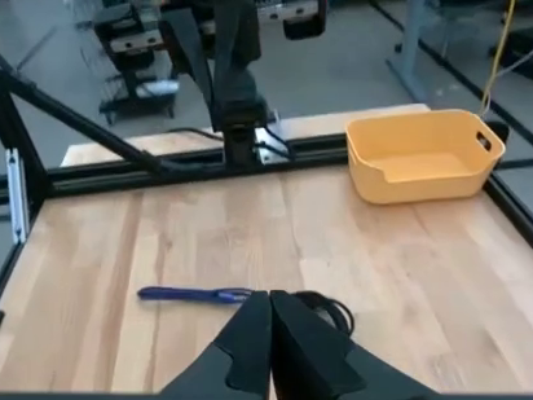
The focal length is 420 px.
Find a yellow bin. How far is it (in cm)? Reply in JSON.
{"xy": [423, 154], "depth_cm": 68.1}
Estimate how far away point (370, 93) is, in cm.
262.3
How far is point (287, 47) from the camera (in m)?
3.397
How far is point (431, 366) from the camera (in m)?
0.431
